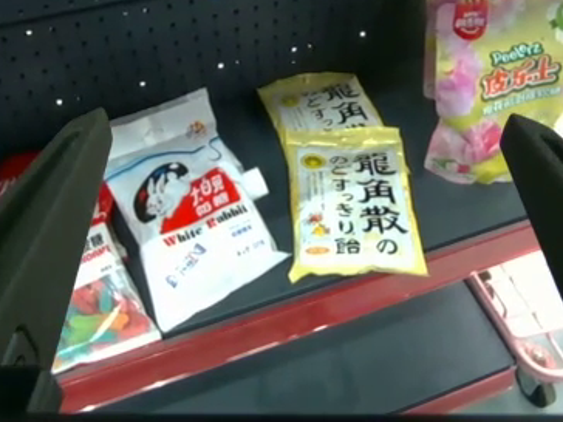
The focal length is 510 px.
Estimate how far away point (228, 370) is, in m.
0.81
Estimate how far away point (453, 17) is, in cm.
47.7
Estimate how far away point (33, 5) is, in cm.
50.0
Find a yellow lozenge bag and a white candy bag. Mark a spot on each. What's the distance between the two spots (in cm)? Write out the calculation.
Yellow lozenge bag: pixel (356, 235), depth: about 49.9 cm
White candy bag: pixel (174, 176), depth: about 51.8 cm
Gap in the image plane: about 19.0 cm
Depth gap = 51.8 - 49.9 = 1.9 cm
Distance = sqrt(gap in the image plane^2 + depth gap^2) = sqrt(19.0^2 + 1.9^2) = 19.1 cm
